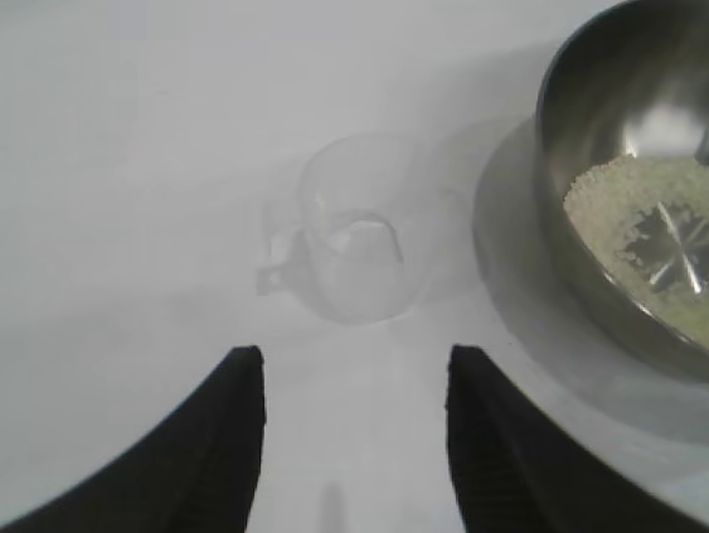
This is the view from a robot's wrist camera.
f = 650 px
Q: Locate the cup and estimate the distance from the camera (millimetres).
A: (355,251), 354mm
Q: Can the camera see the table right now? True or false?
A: true
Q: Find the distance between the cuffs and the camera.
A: not in this picture
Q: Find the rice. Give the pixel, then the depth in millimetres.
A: (602,200), 370mm
